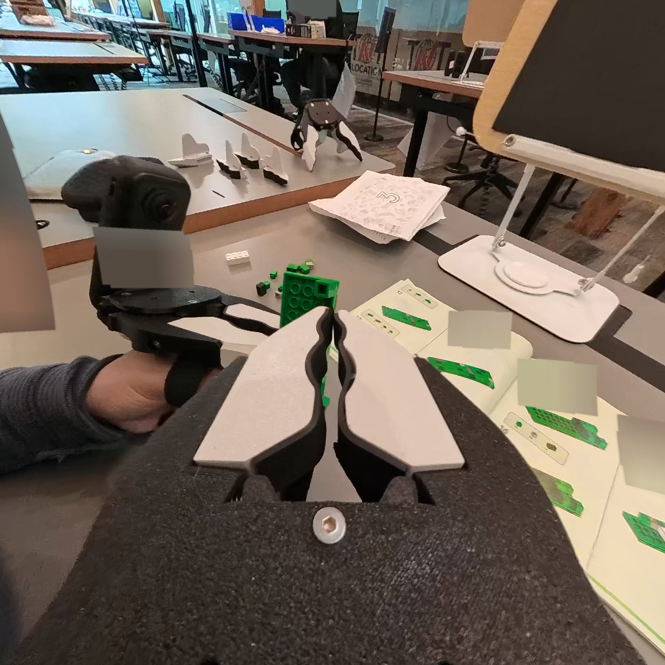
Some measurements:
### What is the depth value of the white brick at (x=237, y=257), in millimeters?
416

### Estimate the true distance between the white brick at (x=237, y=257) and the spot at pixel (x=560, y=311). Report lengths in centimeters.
46.2

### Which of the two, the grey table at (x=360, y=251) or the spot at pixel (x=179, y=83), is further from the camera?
spot at pixel (x=179, y=83)

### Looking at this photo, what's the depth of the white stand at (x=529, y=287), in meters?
0.405

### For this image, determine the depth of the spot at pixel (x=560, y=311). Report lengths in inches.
15.0

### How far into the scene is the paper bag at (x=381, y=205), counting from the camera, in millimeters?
479

